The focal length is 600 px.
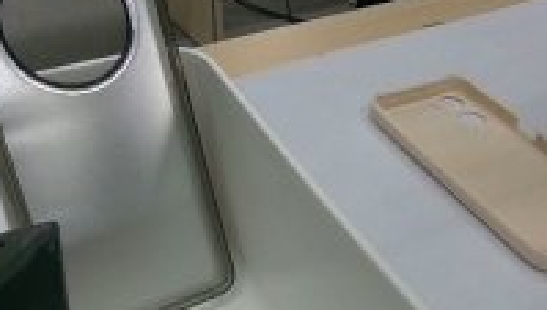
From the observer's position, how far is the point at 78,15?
2.127m

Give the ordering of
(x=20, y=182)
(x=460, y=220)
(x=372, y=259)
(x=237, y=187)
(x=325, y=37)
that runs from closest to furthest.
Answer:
(x=372, y=259), (x=20, y=182), (x=237, y=187), (x=460, y=220), (x=325, y=37)

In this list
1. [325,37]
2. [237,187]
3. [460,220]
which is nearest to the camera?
[237,187]

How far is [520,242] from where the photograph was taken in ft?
0.974

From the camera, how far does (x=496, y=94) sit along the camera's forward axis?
16.83 inches

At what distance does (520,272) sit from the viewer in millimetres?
292

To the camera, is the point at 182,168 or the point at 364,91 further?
the point at 364,91

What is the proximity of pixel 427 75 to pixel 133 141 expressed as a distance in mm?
266

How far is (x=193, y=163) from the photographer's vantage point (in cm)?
26.4

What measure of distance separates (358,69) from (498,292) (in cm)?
22.1

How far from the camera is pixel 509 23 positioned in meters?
0.527

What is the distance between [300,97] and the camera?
421 mm

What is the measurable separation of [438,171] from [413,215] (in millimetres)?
36

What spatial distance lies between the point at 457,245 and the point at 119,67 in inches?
7.42

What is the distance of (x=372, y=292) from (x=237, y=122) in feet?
0.318

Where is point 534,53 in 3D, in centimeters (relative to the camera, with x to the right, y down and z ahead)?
(20.8, -8.0, 48.0)

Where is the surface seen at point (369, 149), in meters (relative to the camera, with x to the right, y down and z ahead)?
(0.060, -0.003, 0.373)

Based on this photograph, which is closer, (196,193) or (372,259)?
(372,259)

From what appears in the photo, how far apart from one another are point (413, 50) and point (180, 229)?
290 mm

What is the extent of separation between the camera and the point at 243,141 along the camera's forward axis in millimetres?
236

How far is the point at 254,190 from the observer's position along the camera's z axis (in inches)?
9.39

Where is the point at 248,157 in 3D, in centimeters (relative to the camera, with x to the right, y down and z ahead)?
(-1.0, 0.1, 23.4)

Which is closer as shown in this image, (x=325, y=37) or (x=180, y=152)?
(x=180, y=152)
